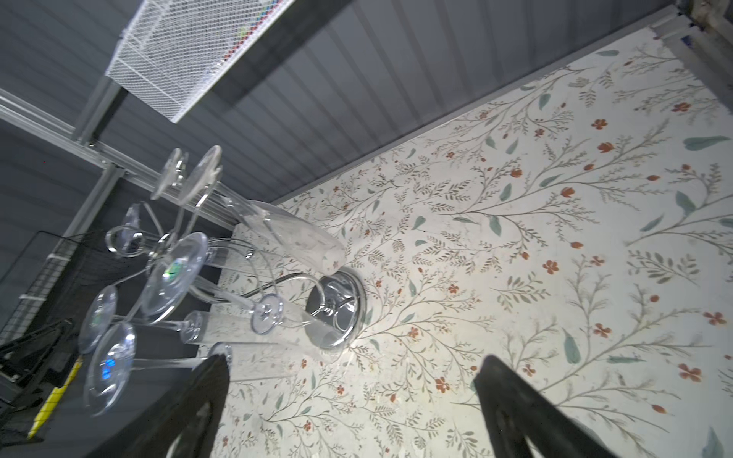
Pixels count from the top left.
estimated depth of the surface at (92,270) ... 652 mm.
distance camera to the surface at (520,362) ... 316 mm.
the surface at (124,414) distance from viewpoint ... 652 mm.
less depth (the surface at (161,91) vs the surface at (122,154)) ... The surface at (161,91).
